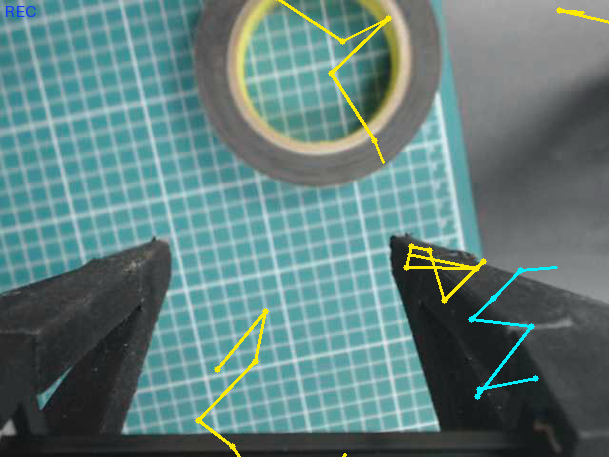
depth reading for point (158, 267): 5.8 inches
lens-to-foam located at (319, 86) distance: 12.4 inches
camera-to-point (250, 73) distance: 12.4 inches
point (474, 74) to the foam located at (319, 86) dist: 3.2 inches
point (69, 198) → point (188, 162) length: 2.6 inches
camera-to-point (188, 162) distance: 12.6 inches
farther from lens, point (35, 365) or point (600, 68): Point (600, 68)
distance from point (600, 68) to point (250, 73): 7.2 inches
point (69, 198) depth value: 12.7 inches
